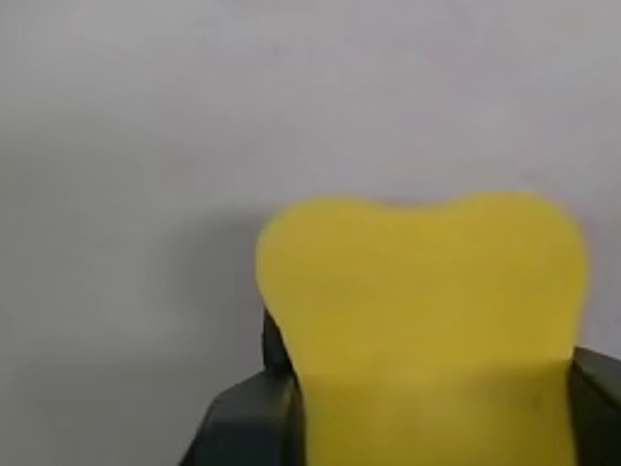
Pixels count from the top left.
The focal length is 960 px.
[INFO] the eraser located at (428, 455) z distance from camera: 8.9 centimeters
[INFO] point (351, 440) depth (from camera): 8.9 centimeters
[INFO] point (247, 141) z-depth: 11.9 centimeters
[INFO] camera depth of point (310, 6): 12.7 centimeters
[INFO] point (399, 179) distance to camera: 11.8 centimeters
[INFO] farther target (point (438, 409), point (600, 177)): point (600, 177)
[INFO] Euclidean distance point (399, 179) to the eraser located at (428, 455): 4.0 centimeters
